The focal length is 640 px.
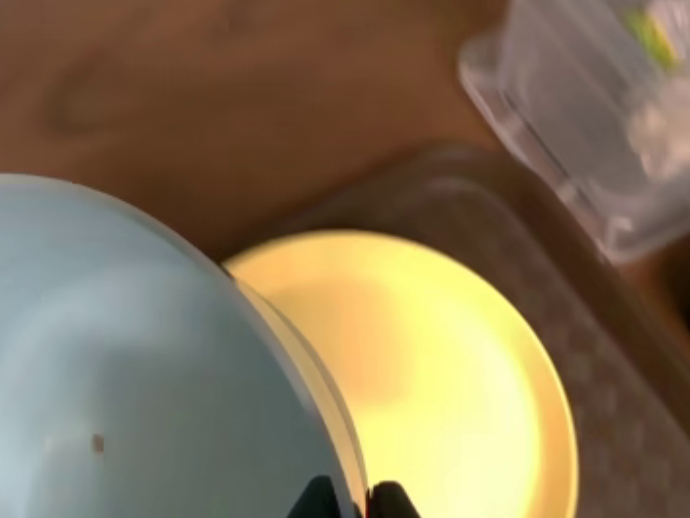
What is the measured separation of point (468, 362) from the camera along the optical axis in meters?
0.275

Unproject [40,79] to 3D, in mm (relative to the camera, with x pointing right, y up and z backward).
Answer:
(-168, 99, -357)

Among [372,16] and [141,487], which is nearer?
[141,487]

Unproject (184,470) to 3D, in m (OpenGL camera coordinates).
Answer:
(-0.033, -0.043, -0.129)

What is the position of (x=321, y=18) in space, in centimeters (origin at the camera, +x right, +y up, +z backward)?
(-1.3, 13.6, -36.5)

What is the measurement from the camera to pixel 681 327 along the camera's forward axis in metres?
0.282

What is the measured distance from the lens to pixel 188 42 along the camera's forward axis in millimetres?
363

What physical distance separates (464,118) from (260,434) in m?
0.249

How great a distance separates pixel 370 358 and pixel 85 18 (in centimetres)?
25.9

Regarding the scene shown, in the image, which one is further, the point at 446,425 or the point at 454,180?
the point at 454,180

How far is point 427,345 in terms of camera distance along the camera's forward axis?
28.0cm

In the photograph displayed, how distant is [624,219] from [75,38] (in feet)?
1.025

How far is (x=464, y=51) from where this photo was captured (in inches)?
13.82

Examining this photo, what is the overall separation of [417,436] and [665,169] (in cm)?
16.5

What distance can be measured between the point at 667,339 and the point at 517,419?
80 millimetres

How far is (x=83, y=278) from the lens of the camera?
0.132 m

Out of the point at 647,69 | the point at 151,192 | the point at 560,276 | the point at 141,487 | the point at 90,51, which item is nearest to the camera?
the point at 141,487

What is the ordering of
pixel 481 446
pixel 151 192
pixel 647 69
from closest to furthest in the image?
pixel 647 69
pixel 481 446
pixel 151 192

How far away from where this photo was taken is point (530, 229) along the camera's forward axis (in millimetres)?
304

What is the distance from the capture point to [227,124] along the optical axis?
0.341 m

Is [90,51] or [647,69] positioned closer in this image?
[647,69]

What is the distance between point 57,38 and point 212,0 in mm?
90

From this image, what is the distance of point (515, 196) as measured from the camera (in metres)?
0.309
